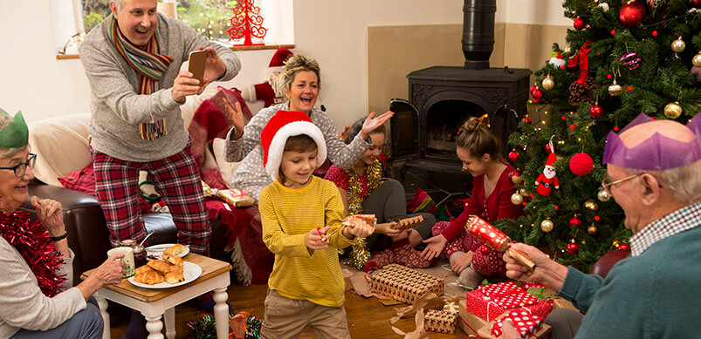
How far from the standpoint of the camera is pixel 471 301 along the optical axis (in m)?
2.66

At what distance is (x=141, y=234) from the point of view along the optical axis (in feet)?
8.98

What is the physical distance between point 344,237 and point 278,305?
0.39 m

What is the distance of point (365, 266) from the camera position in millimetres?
3381

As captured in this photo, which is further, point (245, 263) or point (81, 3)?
point (81, 3)

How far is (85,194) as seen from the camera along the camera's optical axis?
2.87 meters

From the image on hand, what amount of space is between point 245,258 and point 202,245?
0.46 meters

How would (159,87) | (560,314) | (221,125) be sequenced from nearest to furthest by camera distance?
(560,314)
(159,87)
(221,125)

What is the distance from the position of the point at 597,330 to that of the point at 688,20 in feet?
5.51

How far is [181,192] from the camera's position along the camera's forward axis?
2736 millimetres

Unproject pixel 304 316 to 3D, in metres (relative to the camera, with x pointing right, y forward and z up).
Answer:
(-0.18, 2.24, -0.57)

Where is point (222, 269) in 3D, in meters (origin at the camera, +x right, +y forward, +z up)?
(-0.51, 2.30, -0.40)

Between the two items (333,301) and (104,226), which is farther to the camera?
(104,226)

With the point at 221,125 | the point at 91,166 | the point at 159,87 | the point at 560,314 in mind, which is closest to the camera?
the point at 560,314

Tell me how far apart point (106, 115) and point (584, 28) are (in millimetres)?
2158

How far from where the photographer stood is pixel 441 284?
306 centimetres

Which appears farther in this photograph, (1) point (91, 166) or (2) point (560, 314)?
(1) point (91, 166)

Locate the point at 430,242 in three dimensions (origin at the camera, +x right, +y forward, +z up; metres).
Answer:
(0.48, 3.50, -0.44)

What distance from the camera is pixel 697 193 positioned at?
1254mm

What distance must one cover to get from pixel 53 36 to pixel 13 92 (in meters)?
0.44

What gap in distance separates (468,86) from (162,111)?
2435 mm

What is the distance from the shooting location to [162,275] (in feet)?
7.18

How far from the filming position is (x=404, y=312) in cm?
286
